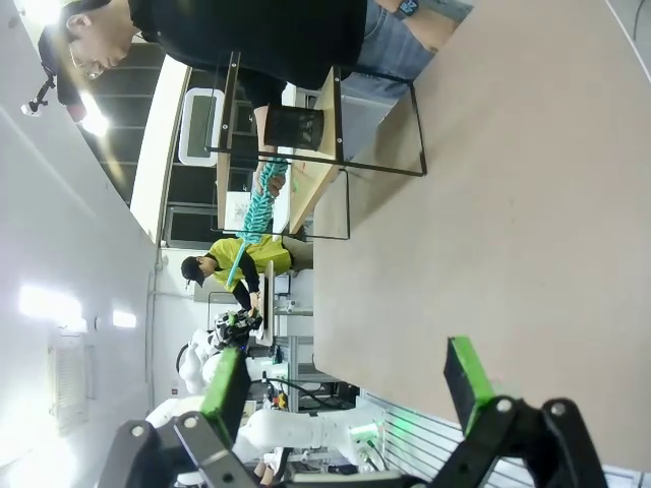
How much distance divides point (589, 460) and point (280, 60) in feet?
2.491

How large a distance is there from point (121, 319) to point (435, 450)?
4215 mm

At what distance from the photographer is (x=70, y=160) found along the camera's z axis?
2508mm

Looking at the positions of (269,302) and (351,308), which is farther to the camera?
(269,302)

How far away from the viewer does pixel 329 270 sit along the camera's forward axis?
1.142 metres

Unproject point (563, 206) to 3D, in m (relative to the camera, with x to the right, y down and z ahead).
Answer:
(0.240, -0.045, 0.315)

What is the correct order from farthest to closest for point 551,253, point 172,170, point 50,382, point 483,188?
point 172,170
point 50,382
point 483,188
point 551,253

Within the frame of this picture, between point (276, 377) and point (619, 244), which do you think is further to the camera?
point (276, 377)

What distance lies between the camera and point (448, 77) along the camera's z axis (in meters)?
0.521

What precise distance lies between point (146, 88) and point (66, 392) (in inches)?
177.66

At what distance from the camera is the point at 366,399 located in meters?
1.113

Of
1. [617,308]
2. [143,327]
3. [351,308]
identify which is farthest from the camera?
[143,327]

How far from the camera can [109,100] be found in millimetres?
4672

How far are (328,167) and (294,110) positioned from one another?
0.160 metres

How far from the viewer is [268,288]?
2509 millimetres

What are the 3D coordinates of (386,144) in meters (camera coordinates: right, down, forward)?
(0.129, -0.230, 0.761)

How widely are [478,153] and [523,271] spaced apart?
0.179 m

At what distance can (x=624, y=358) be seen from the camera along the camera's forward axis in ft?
0.755

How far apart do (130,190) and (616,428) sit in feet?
18.686

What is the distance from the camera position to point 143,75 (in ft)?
15.728

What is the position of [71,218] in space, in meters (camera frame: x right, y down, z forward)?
(-2.218, -0.288, 2.631)

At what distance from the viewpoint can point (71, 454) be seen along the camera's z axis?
2.214 m

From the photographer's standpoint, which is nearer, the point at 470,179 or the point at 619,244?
the point at 619,244
